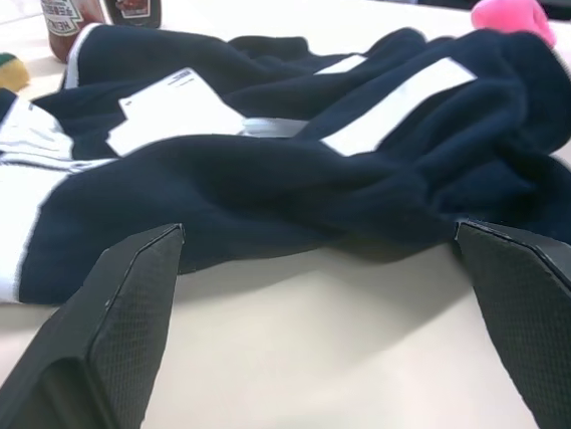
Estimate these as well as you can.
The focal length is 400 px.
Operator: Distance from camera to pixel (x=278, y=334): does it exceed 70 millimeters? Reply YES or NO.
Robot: YES.
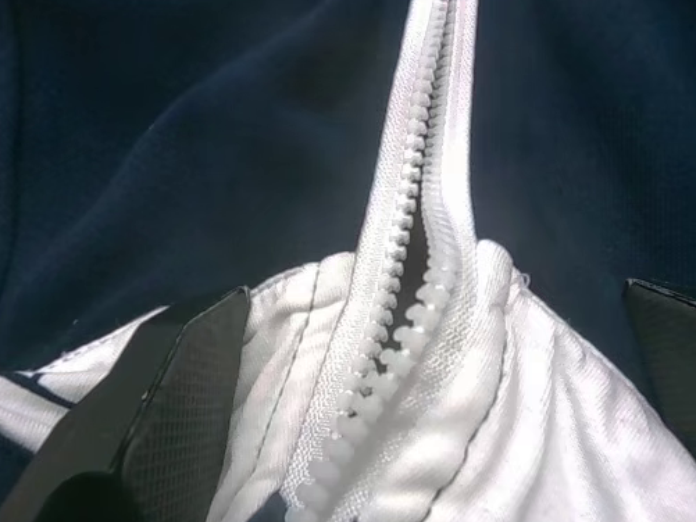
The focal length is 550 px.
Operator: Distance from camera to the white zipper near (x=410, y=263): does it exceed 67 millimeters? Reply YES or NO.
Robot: YES.
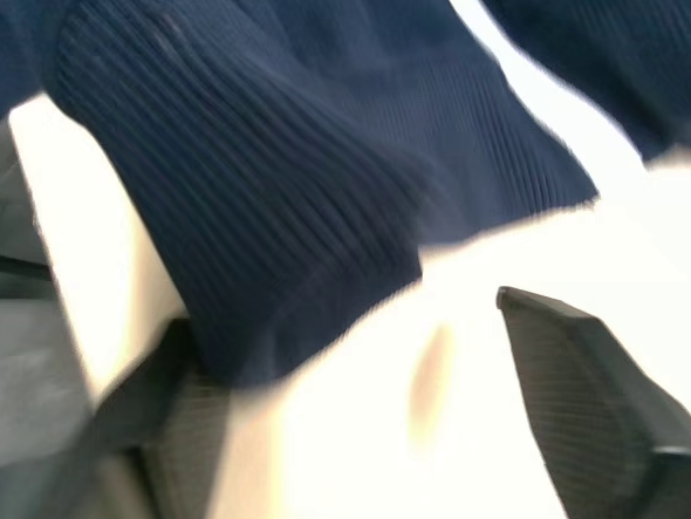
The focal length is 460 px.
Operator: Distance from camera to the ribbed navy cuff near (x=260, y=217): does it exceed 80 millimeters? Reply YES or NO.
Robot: NO.
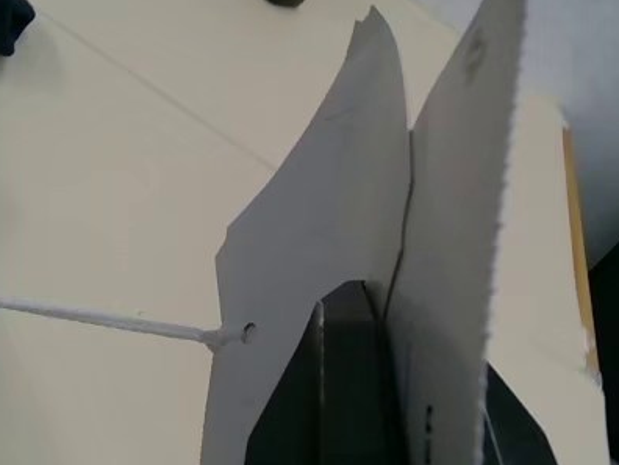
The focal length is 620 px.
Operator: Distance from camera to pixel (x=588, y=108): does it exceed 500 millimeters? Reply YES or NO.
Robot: YES.
